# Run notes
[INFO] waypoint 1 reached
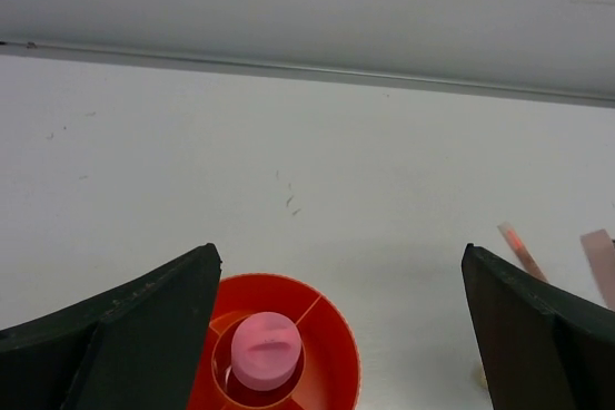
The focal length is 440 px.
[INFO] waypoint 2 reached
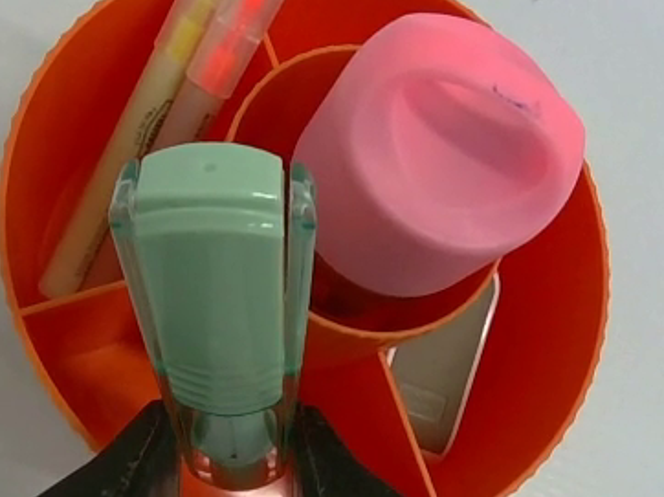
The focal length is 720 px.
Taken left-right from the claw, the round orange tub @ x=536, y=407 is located 8 cm right.
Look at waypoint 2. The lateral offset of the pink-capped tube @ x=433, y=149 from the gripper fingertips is 3 cm right.
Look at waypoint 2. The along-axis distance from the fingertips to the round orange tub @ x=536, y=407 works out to 2 cm.
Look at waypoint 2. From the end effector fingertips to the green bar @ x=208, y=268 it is 6 cm.
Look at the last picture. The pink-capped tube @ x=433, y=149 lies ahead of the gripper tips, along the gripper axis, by 1 cm.
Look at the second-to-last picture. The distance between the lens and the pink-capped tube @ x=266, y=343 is 26 cm.
